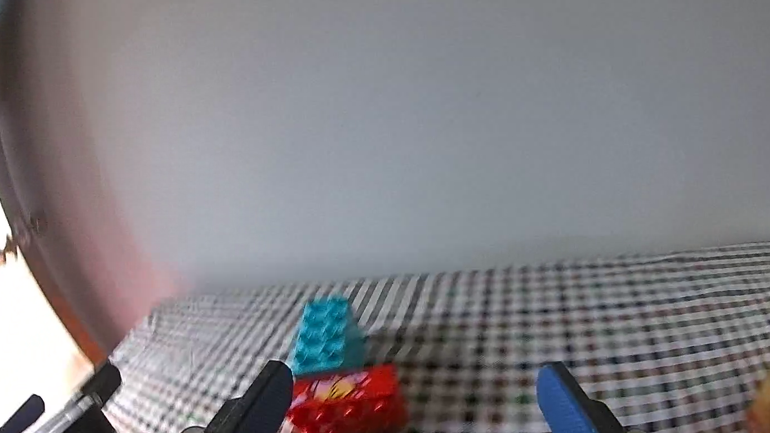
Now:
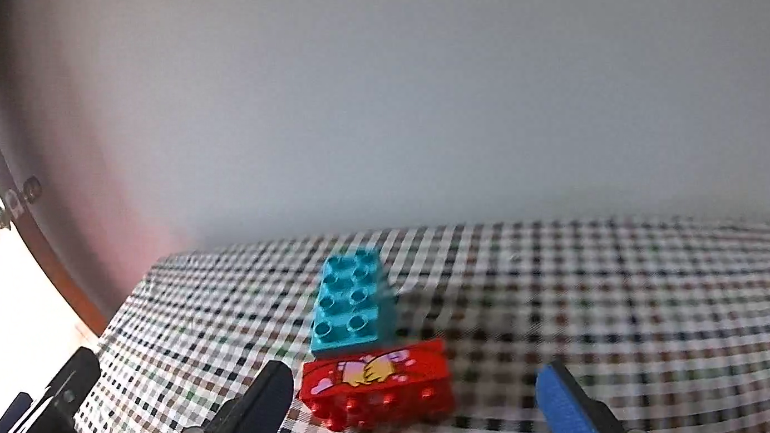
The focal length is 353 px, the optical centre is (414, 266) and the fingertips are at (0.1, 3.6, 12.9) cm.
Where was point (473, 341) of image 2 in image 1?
[425, 370]
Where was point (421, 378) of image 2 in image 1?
[374, 394]
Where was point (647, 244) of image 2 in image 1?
[590, 282]
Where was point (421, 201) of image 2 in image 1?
[391, 253]
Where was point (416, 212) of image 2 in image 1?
[390, 262]
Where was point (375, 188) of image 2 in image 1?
[352, 240]
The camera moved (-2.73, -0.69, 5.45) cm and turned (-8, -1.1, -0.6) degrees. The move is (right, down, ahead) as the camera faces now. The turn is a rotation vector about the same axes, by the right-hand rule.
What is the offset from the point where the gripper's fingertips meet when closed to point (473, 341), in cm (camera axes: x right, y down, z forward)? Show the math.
Same point in image 1: (425, 370)
Lens distortion: small
With the camera's turn undone = (425, 370) rotated by (8, 1.1, 0.6) degrees = (431, 318)
Shift in x = 431 - 473 = -42 px
Pixels from centre = 431 - 414 = 17 px
Depth = (focal length * move right - pixels from centre * move ahead) / shift = (353 * (-2.73) - 17 * 5.45) / (-42) = (-963.69 - 92.65) / (-42) = -1056.34 / (-42) = 25.2 cm
Right of the camera: about 4.3 cm
Down from the camera: about 5.5 cm
From the fingertips = (right, down, depth) - fingertips = (4.3, 5.5, 25.2) - (0.1, 3.6, 12.9) = (4.2, 1.9, 12.3) cm
Would the fingertips close on that exact spot? no
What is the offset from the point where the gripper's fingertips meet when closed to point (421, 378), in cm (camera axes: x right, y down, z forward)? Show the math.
Same point in image 1: (374, 394)
Lens distortion: too large to triangulate
Depth: about 18.0 cm
Right of the camera: about 0.4 cm
Down from the camera: about 5.9 cm
From the fingertips = (right, down, depth) - fingertips = (0.4, 5.9, 18.0) - (0.1, 3.6, 12.9) = (0.3, 2.3, 5.1) cm
Would the fingertips close on that exact spot? no
